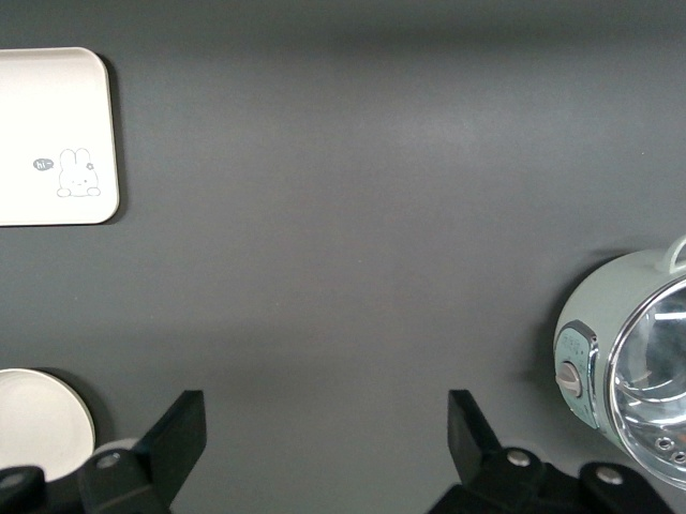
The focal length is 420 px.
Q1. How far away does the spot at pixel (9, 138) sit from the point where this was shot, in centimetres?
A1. The camera is 54.4 centimetres from the spot at pixel (9, 138).

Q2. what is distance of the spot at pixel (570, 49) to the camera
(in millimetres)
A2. 505 millimetres or so.

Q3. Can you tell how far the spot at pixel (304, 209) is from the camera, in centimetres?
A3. It's about 54.3 centimetres away.

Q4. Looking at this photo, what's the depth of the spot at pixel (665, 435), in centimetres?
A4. 44.2 centimetres or so.

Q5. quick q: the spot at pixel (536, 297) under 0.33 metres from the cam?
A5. nope

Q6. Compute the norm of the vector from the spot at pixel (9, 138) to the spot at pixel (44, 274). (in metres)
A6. About 0.185 metres, straight-line.

